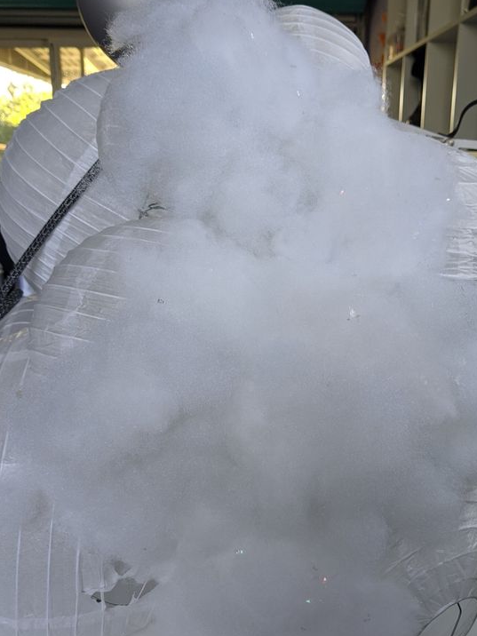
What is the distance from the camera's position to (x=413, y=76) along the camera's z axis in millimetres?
2758

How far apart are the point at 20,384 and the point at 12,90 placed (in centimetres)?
409

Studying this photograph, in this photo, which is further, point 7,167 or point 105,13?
point 105,13

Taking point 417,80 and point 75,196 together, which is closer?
point 75,196

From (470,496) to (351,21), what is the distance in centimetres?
384

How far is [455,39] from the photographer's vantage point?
2.29 m

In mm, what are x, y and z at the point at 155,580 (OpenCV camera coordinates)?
(-59, 189, 470)

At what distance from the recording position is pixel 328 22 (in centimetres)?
53

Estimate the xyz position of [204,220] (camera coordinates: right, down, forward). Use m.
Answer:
(-0.02, -0.06, 0.44)

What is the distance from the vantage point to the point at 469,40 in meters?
1.95

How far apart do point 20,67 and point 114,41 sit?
3.95 metres

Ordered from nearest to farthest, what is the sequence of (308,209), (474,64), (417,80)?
(308,209) < (474,64) < (417,80)

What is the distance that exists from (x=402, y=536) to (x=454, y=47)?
232 cm

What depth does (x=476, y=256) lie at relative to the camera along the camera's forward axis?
1.64 feet

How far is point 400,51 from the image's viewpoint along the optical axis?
2.91 metres

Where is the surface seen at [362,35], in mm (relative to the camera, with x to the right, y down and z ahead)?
(711, -1602, 3852)

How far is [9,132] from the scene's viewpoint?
4183 mm

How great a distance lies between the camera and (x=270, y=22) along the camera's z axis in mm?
468

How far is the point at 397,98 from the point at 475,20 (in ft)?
3.73

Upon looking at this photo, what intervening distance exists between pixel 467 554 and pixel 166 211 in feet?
1.07

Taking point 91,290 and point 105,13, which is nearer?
point 91,290

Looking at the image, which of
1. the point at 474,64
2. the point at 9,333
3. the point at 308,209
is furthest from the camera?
the point at 474,64

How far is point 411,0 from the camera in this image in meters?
2.67
